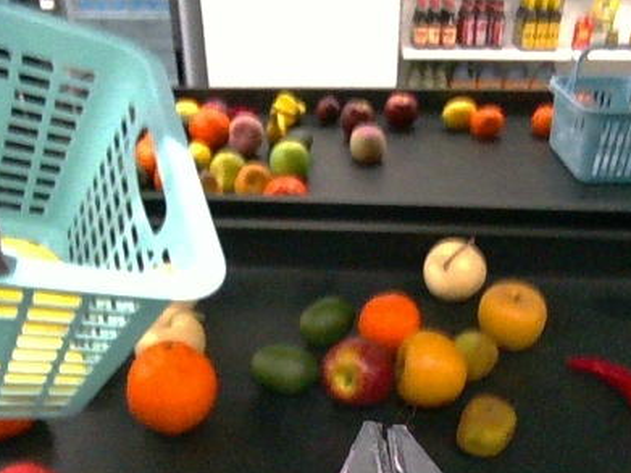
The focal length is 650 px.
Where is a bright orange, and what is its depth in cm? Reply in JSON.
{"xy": [173, 380], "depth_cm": 67.0}
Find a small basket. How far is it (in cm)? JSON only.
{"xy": [610, 121], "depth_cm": 134.2}
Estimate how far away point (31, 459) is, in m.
0.675
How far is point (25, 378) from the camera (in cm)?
40.6
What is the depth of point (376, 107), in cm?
188.3
